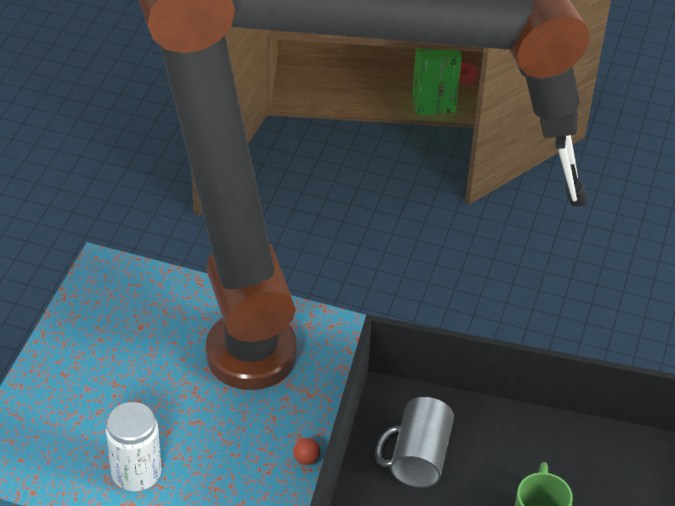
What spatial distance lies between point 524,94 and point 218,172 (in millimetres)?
1484

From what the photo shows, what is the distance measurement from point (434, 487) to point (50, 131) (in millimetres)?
1743

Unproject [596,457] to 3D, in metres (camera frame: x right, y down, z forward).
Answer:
(0.380, 0.300, 2.357)

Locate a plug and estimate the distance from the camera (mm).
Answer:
(579, 194), 2405 mm

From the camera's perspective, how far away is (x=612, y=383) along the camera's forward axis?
2.35 meters

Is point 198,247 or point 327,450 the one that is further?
point 198,247

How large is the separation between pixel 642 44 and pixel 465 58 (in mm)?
466

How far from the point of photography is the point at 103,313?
2.52 metres

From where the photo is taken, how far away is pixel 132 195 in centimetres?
359.4

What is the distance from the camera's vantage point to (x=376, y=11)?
2037 millimetres

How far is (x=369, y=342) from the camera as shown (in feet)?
7.87

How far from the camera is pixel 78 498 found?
2.28 meters

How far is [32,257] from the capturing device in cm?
345.4

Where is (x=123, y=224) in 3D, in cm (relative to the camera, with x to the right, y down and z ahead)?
(-46.9, -6.2, 353.0)

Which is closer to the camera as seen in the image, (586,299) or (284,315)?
(284,315)

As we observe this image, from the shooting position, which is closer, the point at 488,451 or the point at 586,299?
the point at 488,451

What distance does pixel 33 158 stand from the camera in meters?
3.67

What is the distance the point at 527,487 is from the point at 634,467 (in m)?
0.19
